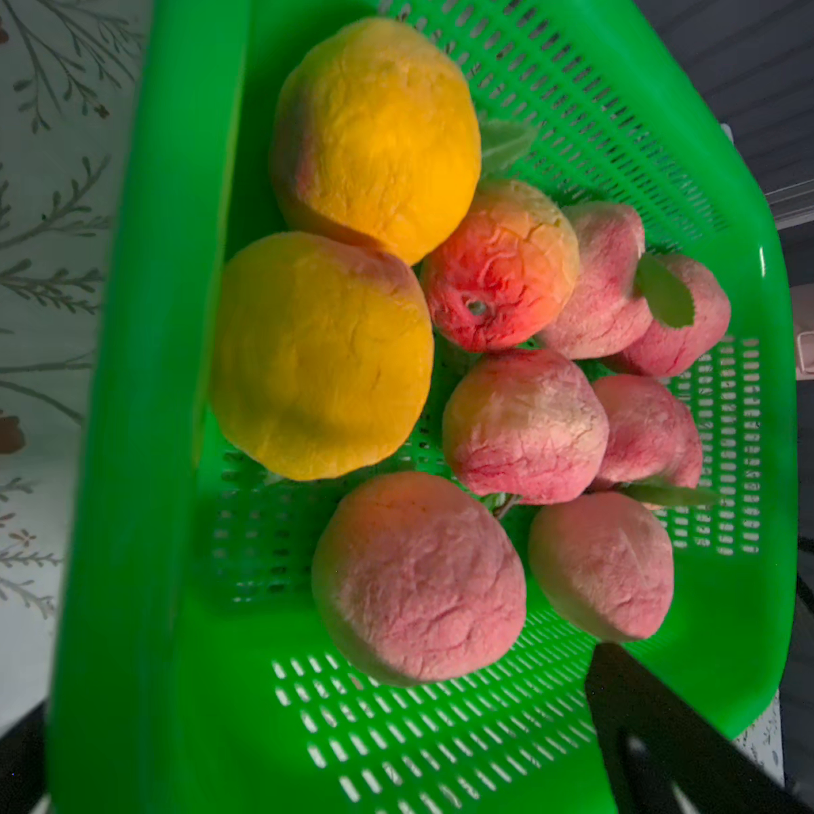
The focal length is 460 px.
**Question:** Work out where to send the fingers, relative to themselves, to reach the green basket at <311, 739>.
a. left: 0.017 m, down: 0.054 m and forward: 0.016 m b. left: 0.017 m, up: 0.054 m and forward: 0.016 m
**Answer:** a

